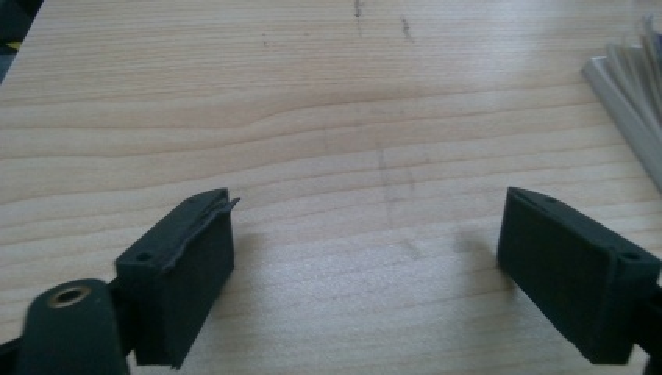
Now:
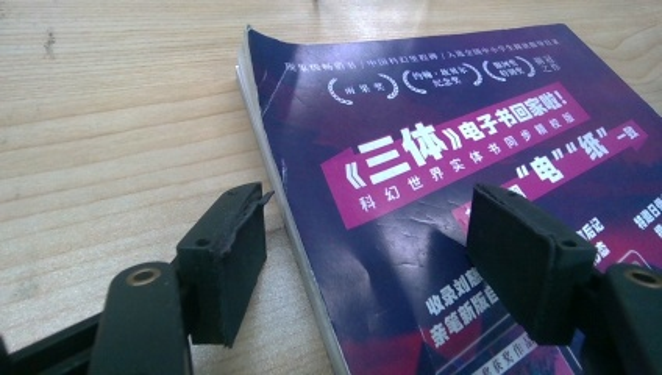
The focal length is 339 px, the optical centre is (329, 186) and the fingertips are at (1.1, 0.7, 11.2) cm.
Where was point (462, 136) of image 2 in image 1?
out of view
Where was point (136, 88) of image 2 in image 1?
[491, 73]
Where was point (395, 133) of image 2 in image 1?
out of view
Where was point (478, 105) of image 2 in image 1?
out of view
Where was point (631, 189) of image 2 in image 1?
out of view
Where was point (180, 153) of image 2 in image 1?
[551, 139]
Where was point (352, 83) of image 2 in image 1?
out of view
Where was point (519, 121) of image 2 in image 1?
out of view
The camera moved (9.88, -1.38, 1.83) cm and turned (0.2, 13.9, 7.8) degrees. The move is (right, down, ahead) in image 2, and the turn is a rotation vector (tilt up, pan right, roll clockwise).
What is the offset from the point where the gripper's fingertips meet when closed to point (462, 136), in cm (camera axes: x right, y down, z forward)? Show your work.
In image 1: out of view, so can't triangulate
Depth by eye: about 12.6 cm
Right of the camera = (x - centre x) * depth / focal length = (462 - 329) * 12.6 / 339 = 4.9 cm
Down from the camera = (y - centre y) * depth / focal length = (136 - 186) * 12.6 / 339 = -1.9 cm
Offset = (right, down, depth) - fingertips = (4.9, -1.9, 12.6) - (1.1, 0.7, 11.2) = (3.8, -2.6, 1.4) cm
Would the fingertips close on that exact spot? no
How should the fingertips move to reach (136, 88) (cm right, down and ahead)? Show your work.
In image 1: (491, 73)
Lens distortion: small
Without the rotation = (491, 73) rotated by (-0.2, -13.9, -7.8) degrees = (384, 69)
Parallax in x = 384 - 136 = 248 px
Pixels from centre = 384 - 329 = 55 px
Depth = (focal length * move right - pixels from centre * move ahead) / parallax = (339 * 9.88 - 55 * 1.83) / 248 = (3349.32 - 100.65) / 248 = 3248.67 / 248 = 13.1 cm
Right of the camera = (x - centre x) * depth / focal length = (136 - 329) * 13.1 / 339 = -7.5 cm
Down from the camera = (y - centre y) * depth / focal length = (88 - 186) * 13.1 / 339 = -3.8 cm
Offset = (right, down, depth) - fingertips = (-7.5, -3.8, 13.1) - (1.1, 0.7, 11.2) = (-8.6, -4.5, 1.9) cm
Would the fingertips close on that exact spot? no
